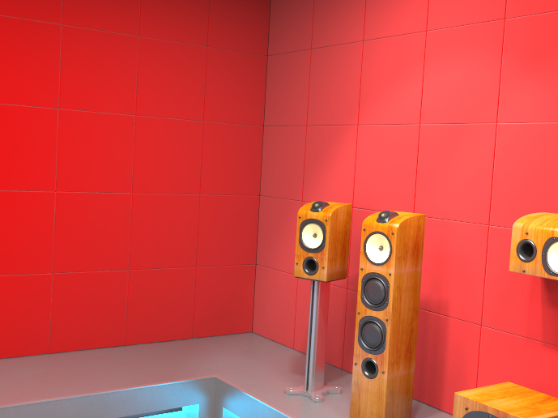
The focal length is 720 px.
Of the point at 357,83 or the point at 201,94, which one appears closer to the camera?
the point at 357,83

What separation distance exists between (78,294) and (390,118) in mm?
2182

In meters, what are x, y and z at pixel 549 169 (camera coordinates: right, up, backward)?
(1.22, 0.18, -3.31)

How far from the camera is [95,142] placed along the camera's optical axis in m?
4.42

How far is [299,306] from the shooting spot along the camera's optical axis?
4798mm

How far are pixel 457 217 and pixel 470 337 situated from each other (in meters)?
0.61

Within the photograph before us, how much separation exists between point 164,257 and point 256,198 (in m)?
0.82

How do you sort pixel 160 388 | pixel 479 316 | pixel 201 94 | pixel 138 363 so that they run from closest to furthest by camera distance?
pixel 479 316 < pixel 160 388 < pixel 138 363 < pixel 201 94

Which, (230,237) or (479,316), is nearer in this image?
(479,316)

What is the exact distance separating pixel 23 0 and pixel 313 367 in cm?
265

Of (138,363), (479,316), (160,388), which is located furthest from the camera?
(138,363)

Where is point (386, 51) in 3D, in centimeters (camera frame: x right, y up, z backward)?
(62, 90, -415)

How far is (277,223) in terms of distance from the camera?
197 inches

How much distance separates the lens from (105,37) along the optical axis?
4401 millimetres

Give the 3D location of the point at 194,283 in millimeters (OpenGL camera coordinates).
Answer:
(-581, -516, -4931)

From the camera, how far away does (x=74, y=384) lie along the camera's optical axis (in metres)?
3.83

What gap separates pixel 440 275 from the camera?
381 centimetres

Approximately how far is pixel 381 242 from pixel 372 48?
1.38 m

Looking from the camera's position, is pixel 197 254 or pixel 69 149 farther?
pixel 197 254

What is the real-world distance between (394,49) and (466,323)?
61.7 inches

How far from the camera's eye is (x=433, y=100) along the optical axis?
152 inches

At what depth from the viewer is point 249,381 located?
4075 mm

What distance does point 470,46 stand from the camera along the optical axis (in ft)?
12.0
